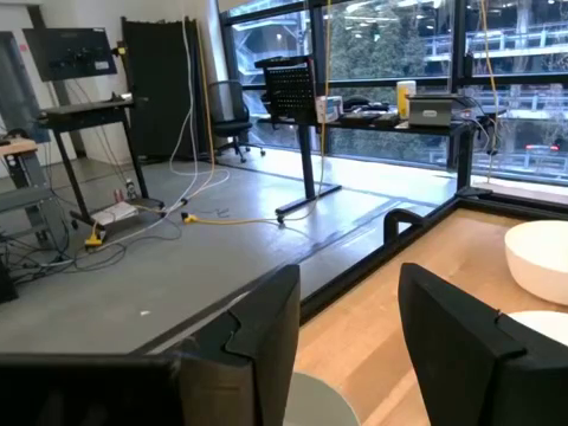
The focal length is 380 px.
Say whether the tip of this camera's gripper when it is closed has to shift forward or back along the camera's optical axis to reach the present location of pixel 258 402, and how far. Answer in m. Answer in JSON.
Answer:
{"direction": "back", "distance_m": 0.046}

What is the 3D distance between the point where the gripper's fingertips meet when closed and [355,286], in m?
0.45

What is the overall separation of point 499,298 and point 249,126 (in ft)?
13.07

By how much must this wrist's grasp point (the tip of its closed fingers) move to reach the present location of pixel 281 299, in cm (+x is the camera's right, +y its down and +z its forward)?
(-2.0, -0.2, -2.6)

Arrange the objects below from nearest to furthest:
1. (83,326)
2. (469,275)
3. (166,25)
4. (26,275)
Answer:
1. (469,275)
2. (83,326)
3. (26,275)
4. (166,25)

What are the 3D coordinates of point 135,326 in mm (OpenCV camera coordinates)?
(-722, 554, 1930)

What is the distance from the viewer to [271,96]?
8.676 feet

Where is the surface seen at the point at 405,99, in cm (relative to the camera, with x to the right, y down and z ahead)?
(68.1, -63.3, 209.5)

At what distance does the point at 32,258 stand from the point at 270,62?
6.963 feet

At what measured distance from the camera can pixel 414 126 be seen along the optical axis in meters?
1.99

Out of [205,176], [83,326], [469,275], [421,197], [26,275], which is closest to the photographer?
[469,275]

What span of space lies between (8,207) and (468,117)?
8.988 feet

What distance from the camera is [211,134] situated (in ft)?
13.51

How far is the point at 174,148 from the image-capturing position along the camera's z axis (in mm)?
3909

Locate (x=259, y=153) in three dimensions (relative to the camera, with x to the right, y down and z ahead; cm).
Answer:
(-27.9, -71.6, 464.9)

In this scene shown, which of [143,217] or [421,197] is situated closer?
[421,197]

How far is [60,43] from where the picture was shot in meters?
2.77

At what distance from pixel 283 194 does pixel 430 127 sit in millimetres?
1724

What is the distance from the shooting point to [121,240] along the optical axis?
114.32 inches

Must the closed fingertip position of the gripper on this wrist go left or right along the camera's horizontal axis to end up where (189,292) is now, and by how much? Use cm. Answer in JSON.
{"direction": "left", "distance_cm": 53.1}

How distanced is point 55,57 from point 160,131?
115.0 cm

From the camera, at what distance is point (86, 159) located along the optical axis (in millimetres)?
4842

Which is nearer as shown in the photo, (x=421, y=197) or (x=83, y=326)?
(x=83, y=326)

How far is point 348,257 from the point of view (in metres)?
2.29

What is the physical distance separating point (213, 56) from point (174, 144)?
1167 mm

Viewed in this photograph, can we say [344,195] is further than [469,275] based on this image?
Yes

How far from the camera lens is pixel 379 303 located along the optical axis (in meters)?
0.50
